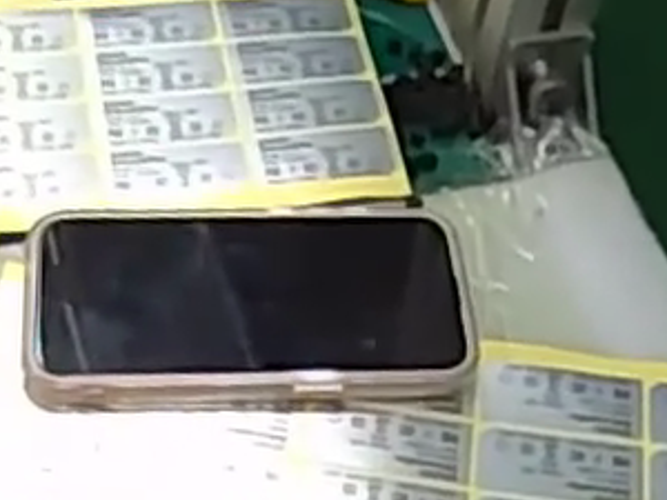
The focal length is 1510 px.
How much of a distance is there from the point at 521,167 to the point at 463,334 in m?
0.10

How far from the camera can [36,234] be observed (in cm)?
52.4

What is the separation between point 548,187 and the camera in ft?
1.86

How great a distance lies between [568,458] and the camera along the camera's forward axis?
49.4 cm

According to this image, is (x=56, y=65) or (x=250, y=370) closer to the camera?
(x=250, y=370)

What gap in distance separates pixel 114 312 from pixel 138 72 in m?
0.12

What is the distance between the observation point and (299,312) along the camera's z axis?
0.51m

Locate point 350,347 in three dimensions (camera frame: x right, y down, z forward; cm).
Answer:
(0.5, 3.2, 49.5)

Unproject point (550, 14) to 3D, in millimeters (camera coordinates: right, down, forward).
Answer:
(82, -89, 580)

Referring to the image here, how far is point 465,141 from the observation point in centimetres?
59.0

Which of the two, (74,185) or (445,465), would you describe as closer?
(445,465)

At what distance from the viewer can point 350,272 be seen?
0.52m

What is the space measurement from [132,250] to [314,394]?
3.37 inches

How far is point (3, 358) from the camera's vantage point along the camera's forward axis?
19.31 inches

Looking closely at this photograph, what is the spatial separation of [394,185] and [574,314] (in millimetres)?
83

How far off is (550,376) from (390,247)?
0.07m

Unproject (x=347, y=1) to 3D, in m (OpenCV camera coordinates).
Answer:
(0.006, -0.101, 0.621)

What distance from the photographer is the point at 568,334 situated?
0.53 meters

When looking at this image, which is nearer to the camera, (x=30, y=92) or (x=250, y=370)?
(x=250, y=370)

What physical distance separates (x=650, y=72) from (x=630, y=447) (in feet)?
0.78

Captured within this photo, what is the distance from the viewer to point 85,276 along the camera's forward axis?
0.51m
